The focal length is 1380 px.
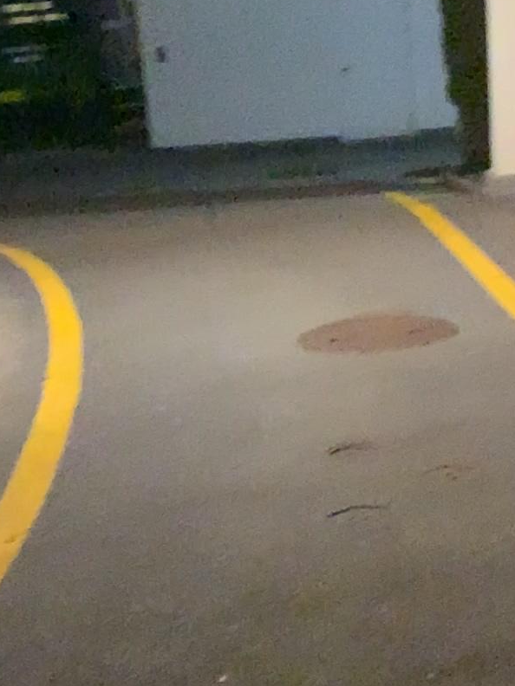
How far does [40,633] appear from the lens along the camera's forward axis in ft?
11.5

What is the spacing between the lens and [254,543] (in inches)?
157

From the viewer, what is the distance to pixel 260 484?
4.47m

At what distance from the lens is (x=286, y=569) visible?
3779 millimetres
